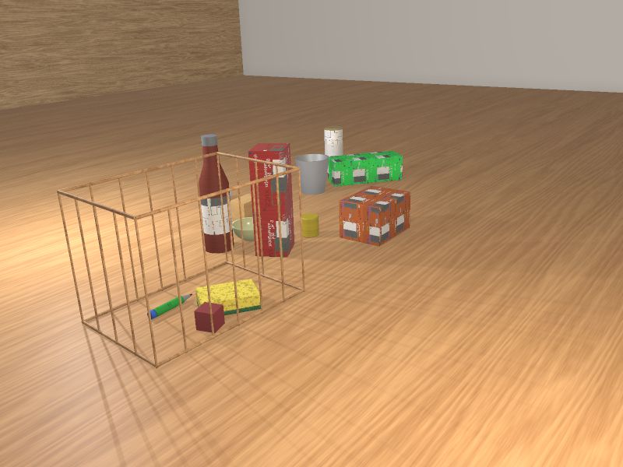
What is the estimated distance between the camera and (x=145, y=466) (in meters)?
0.631

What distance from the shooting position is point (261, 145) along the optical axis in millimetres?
1142

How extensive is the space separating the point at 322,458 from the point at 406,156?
1.413m

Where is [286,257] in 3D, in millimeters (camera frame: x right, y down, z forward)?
(-48, 46, 1159)

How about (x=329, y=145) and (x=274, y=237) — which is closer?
(x=274, y=237)

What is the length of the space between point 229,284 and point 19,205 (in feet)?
2.823

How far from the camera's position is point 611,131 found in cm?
217.5

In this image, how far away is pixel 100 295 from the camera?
3.369 ft

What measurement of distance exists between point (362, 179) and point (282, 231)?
0.545 meters

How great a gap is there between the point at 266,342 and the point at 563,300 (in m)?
0.481

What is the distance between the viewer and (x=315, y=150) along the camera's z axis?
2045 millimetres

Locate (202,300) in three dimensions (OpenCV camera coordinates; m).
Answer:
(-0.171, 0.106, 0.931)

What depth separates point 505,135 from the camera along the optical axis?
2.173 m

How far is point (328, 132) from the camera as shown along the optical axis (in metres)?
1.697

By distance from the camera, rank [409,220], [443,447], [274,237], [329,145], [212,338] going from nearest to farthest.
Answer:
[443,447] → [212,338] → [274,237] → [409,220] → [329,145]

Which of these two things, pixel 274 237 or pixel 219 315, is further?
pixel 274 237

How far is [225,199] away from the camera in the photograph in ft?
3.816

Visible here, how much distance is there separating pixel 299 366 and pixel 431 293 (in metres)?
0.300

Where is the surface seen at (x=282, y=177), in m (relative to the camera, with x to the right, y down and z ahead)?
(-0.054, -0.105, 1.102)

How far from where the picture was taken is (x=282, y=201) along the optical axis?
1.120 meters

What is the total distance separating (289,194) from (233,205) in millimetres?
267

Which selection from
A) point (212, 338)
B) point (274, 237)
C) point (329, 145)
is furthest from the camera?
point (329, 145)
